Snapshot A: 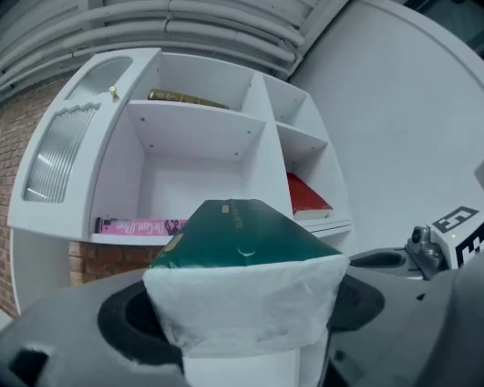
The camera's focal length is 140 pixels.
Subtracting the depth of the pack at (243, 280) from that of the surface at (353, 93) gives 22 in.
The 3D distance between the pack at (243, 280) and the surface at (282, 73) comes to 68 in.
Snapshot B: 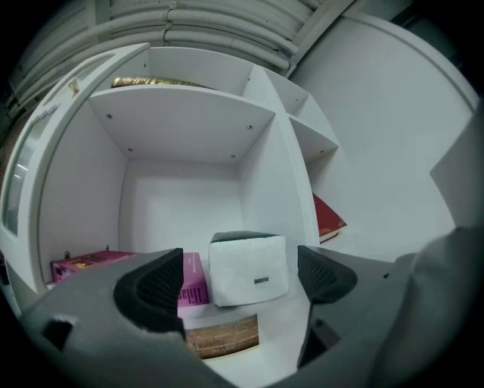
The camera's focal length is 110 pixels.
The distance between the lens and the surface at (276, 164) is 9 in.
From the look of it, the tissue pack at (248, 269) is 4 in from the camera.
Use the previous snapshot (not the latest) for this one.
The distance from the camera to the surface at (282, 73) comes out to 44 in.
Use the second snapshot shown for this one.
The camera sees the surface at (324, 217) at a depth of 10 in.
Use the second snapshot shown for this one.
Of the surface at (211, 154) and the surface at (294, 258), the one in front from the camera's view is the surface at (294, 258).
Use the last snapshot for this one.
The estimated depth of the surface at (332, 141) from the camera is 11 in.
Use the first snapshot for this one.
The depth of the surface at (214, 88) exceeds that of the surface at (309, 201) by 4 in.
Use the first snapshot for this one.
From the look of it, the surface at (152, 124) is 13 in from the camera.
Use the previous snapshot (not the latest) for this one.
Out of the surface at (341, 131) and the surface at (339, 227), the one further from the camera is the surface at (341, 131).
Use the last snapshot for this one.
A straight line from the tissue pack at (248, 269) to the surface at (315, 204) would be 12 in long.
